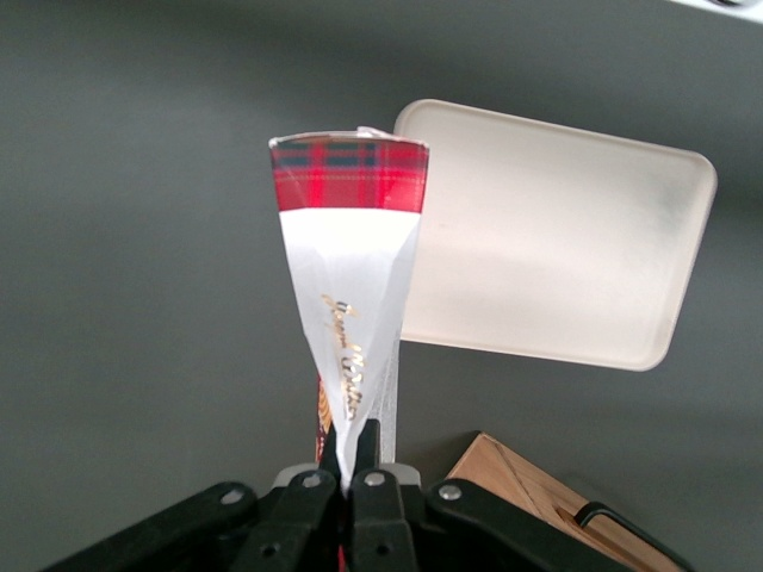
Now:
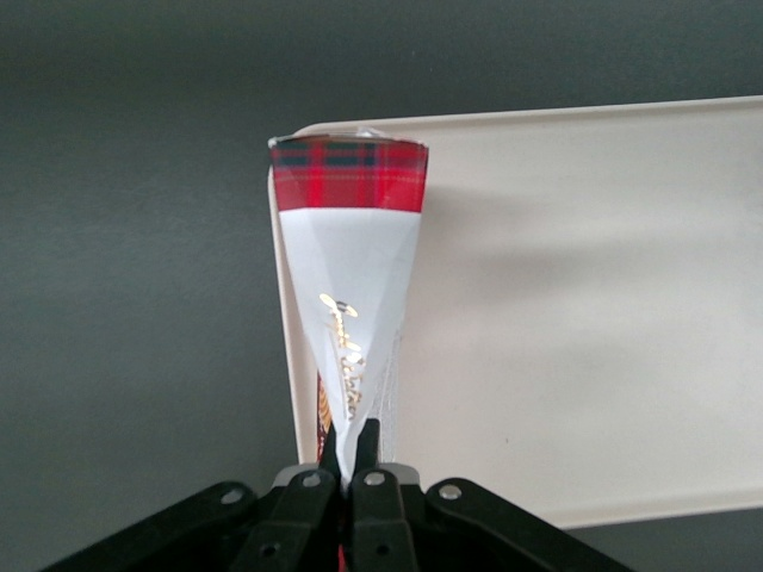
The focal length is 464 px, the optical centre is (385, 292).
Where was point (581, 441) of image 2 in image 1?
[523, 309]
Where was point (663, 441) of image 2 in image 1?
[566, 321]
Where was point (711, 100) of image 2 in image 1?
[632, 142]
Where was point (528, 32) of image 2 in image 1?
[551, 81]
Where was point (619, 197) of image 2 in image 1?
[575, 180]
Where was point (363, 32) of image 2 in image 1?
[468, 58]
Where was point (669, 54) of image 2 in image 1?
[618, 112]
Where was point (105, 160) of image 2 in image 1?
[315, 87]
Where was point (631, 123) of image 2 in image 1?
[590, 143]
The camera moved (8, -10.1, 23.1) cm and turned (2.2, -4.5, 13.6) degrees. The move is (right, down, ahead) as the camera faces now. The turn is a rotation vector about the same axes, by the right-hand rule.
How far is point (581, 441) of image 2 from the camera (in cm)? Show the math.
Same point in image 1: (523, 309)
Lens distortion: small
Corrected for the turn = (523, 309) rotated by (-2.2, 4.5, -13.6) degrees = (566, 289)
Disparity in y = 289 - 441 = -152 px
Pixels from centre = 289 - 292 = -3 px
Depth = (focal length × move down - pixels from centre × move ahead) / disparity = (464 × (-10.1) - (-3) × 23.1) / (-152) = (-4686.4 - (-69.3)) / (-152) = -4617.1 / (-152) = 30.4 cm
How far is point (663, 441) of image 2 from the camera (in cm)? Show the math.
Same point in image 1: (566, 321)
Lens distortion: small
Corrected for the turn = (566, 321) rotated by (-2.2, 4.5, -13.6) degrees = (613, 291)
Disparity in y = 291 - 441 = -150 px
Pixels from centre = 291 - 292 = -1 px
Depth = (focal length × move down - pixels from centre × move ahead) / disparity = (464 × (-10.1) - (-1) × 23.1) / (-150) = (-4686.4 - (-23.1)) / (-150) = -4663.3 / (-150) = 31.1 cm
